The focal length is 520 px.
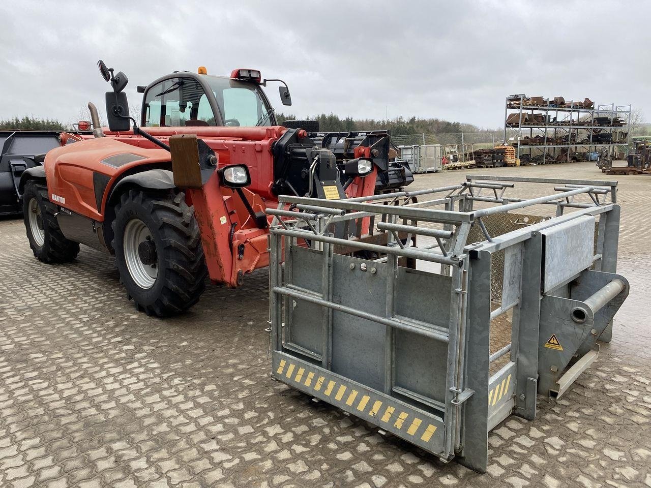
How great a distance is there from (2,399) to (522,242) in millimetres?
3329

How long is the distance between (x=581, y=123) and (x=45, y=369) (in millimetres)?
35346

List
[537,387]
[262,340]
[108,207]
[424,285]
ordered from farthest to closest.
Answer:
1. [108,207]
2. [262,340]
3. [537,387]
4. [424,285]

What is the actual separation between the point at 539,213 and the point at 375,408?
29.5 feet

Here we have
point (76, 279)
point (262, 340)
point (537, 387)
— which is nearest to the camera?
point (537, 387)

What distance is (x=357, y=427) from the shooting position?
2.95m

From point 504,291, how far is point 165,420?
2.06m

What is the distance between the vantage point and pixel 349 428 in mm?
2936

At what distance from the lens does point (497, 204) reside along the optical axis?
5.43 meters

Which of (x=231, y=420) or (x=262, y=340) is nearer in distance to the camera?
(x=231, y=420)

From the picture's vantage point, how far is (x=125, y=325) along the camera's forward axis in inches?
181

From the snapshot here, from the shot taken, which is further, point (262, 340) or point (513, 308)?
point (262, 340)

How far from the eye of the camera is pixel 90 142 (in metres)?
5.83

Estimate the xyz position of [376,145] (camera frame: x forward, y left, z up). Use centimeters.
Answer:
(646, -64, 123)

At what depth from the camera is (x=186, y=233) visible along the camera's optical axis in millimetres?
4227

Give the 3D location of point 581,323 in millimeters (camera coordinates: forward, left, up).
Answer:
(2770, -1367, -422)

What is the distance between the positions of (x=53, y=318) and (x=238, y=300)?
1699 mm

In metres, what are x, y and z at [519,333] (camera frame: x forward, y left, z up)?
(2.84, -1.06, -0.49)

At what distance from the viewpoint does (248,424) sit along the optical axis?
2996 mm

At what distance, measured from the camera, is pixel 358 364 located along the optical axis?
2900mm

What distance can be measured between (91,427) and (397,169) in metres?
8.84

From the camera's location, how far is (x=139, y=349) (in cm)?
408

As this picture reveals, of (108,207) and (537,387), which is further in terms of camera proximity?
(108,207)
